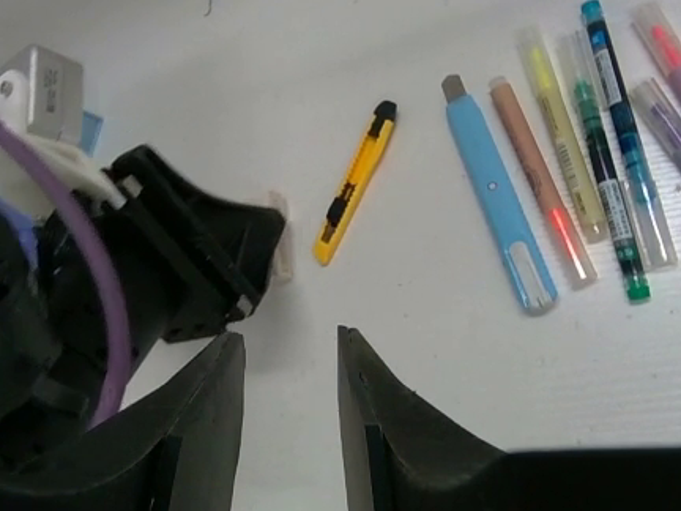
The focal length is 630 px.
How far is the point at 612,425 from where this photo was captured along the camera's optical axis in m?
0.292

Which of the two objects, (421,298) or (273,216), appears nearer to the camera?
(421,298)

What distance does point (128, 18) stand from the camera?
50.2 cm

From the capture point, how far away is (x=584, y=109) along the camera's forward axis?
31.9cm

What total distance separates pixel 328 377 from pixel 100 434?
0.282 metres

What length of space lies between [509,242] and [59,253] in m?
0.215

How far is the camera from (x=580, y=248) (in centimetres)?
30.8

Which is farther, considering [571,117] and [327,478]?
[327,478]

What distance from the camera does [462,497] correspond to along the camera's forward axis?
0.041 m

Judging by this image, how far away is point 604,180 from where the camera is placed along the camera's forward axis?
30.6cm

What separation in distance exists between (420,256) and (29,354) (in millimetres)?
211

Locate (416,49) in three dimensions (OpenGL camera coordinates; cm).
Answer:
(4.5, 12.3, -37.4)

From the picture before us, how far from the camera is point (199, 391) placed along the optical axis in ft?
0.330

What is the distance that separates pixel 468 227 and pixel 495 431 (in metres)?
0.107

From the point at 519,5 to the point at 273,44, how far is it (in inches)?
6.45

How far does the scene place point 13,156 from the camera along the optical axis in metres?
0.236

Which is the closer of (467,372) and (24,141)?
(24,141)

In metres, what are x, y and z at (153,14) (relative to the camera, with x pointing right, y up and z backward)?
(-0.149, 0.191, -0.488)

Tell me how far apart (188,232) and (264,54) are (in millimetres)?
188

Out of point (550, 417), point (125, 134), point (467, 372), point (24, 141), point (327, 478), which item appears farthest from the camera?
point (125, 134)

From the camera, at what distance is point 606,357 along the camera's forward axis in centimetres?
29.8

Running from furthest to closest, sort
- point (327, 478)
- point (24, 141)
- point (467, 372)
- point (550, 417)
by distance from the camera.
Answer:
1. point (327, 478)
2. point (467, 372)
3. point (550, 417)
4. point (24, 141)

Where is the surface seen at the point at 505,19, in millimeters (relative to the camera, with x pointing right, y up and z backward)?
(92, 132, -352)
